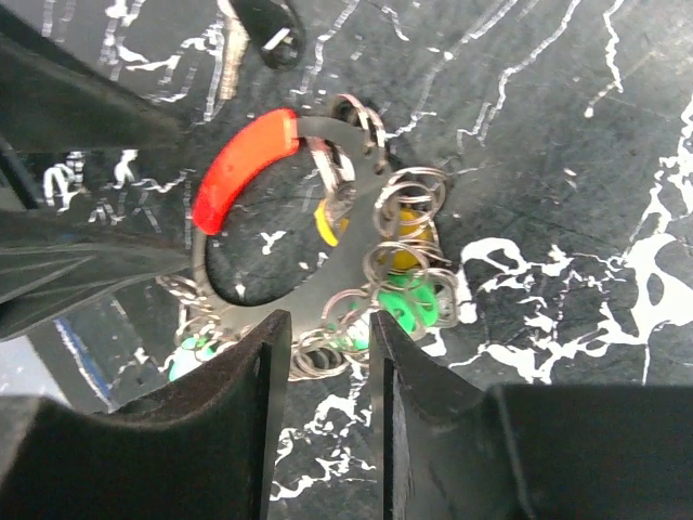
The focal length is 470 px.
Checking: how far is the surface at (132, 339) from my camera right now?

around 0.296 m

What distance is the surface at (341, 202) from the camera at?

around 0.182 m

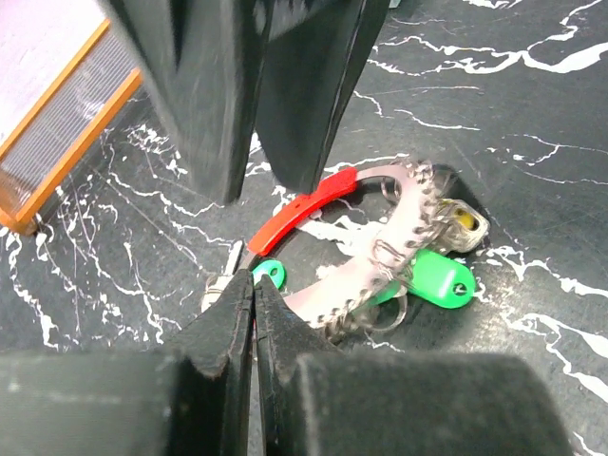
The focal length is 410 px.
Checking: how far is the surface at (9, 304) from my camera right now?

around 0.364 m

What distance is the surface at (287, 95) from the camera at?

around 0.138 m

